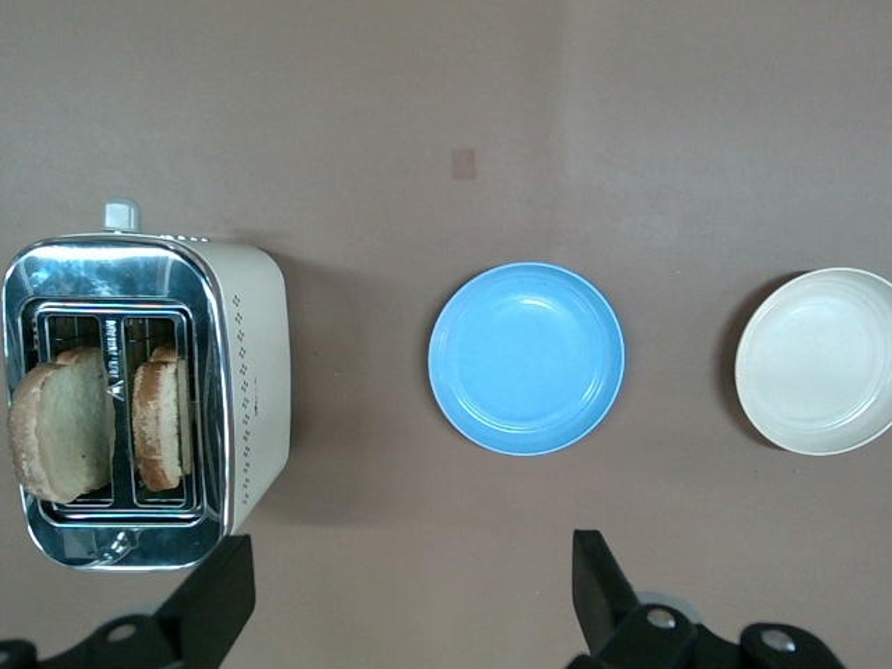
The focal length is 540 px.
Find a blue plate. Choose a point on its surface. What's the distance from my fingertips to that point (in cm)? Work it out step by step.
Where the fingertips would meet: pixel (416, 544), depth: about 16.4 cm
Blue plate: pixel (527, 351), depth: about 55.8 cm
Forward = object depth - fingertip depth = 55.8 - 16.4 = 39.4 cm
Right of the fingertips: about 9.0 cm
Down from the fingertips: about -5.1 cm
Total distance = sqrt(forward^2 + right^2 + down^2) = sqrt(39.4^2 + 9.0^2 + (-5.1)^2) = 40.7 cm
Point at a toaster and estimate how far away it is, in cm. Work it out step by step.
Location: (121, 291)
Opposite edges: (141, 233), (155, 569)
Size in pixels = sqrt((155 - 141)^2 + (569 - 233)^2) = 336 px
Physical size: about 24.6 cm
Distance = focal length * physical size / size in pixels = 540 * 24.6 / 336 = 39.5 cm
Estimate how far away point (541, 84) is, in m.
0.53
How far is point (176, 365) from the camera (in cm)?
37.6
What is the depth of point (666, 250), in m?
0.55
